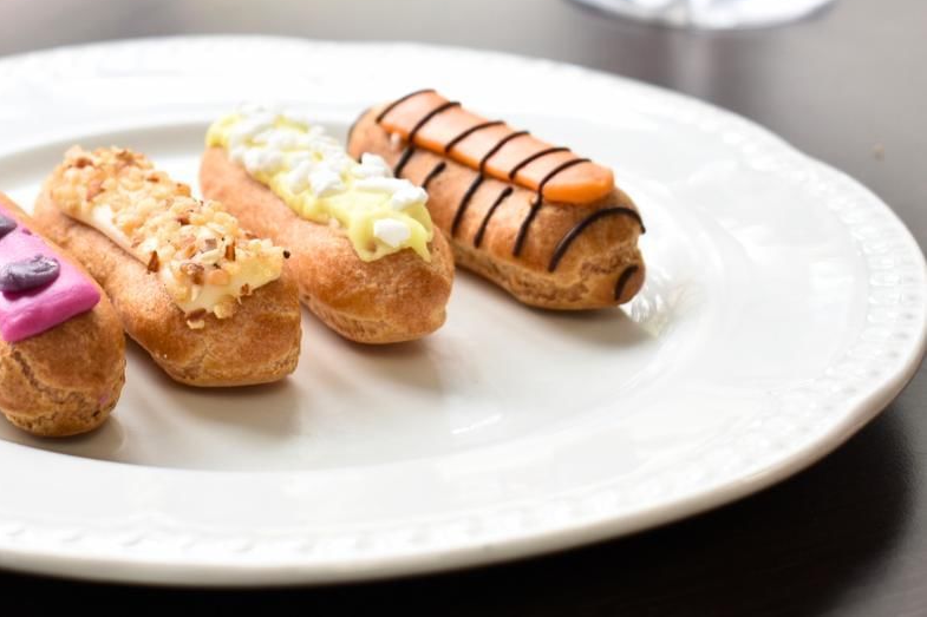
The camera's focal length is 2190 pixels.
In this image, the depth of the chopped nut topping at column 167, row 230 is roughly 0.470 m.
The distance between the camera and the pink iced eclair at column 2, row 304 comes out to 0.436 m.
